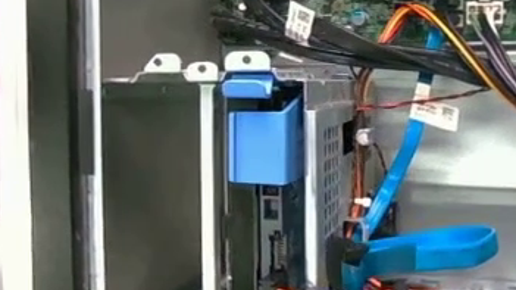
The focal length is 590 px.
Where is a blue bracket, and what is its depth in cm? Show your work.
Location: (469, 245)
Edge pixels: (414, 233), (423, 272)
Size in pixels = √((423 − 414)² + (272 − 233)²) = 40 px
Physical size ≈ 1.2 cm
Depth = focal length × physical size ÷ size in pixels = 590 × 1.2 ÷ 40 = 17.7 cm
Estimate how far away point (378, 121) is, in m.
0.36
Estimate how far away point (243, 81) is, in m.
0.21
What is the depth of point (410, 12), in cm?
30.7
